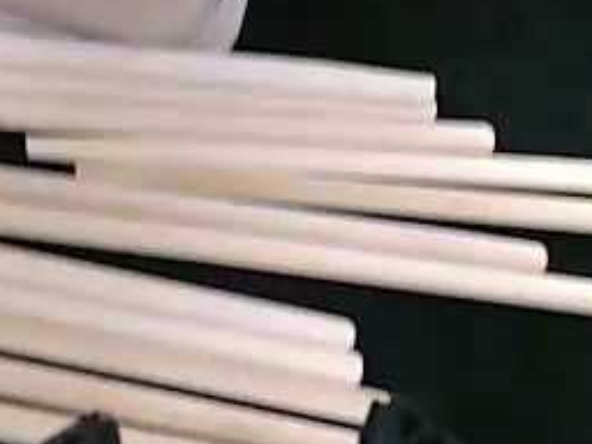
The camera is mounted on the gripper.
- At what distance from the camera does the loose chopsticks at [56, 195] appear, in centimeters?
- Roughly 17.2 cm from the viewpoint.
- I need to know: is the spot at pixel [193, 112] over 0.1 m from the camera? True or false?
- true
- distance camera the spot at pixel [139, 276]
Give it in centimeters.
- The depth is 17.0 cm.
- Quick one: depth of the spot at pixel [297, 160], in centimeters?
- 18.5 cm from the camera.
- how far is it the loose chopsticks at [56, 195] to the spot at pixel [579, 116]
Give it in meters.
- Estimated: 0.099 m.
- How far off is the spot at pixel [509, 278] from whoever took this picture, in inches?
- Roughly 7.3 in.
